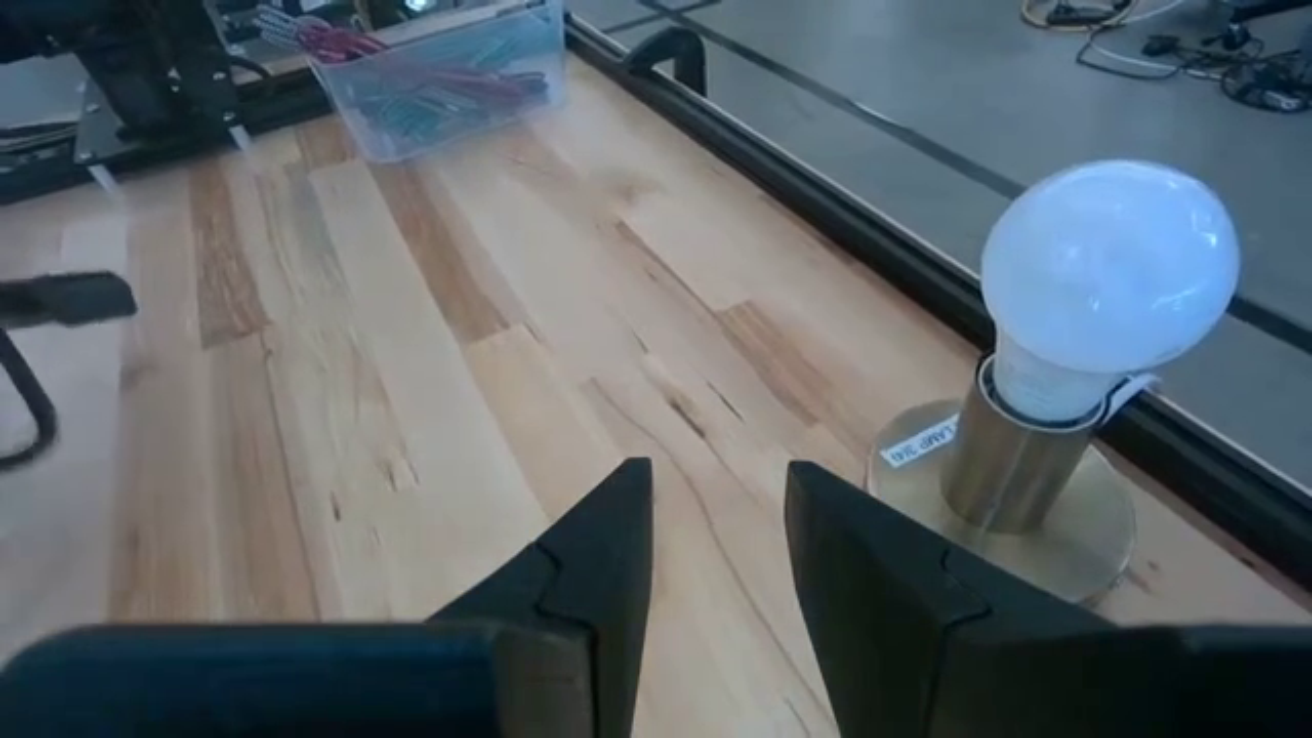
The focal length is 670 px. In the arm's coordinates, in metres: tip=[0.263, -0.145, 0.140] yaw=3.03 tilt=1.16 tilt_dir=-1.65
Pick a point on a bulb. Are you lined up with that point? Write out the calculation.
Bulb: pixel (1097, 277)
Going straight down, the gripper lands: below the picture
Gap right in the picture ≈ 0.097 m
Gap up in the picture ≈ 0.069 m
Picture right, in the arm's axes = (cos(yaw), sin(yaw)) = (cos(3.03), sin(3.03)) = (-0.994, 0.111)
Picture up, in the arm's axes = (-sin(yaw), cos(yaw)) = (-0.111, -0.994)
Move = gap right × picture right + gap up × picture up = 0.097 × (-0.994, 0.111) + 0.069 × (-0.111, -0.994) = (-0.104, -0.058) m
New position = tip + move = (0.263, -0.145) + (-0.104, -0.058) = (0.159, -0.203) m
Length of the move = √((-0.104)² + (-0.058)²) = 0.119 m
Lined up (within 0.02 m)? 0.119 ≥ 0.02, so no
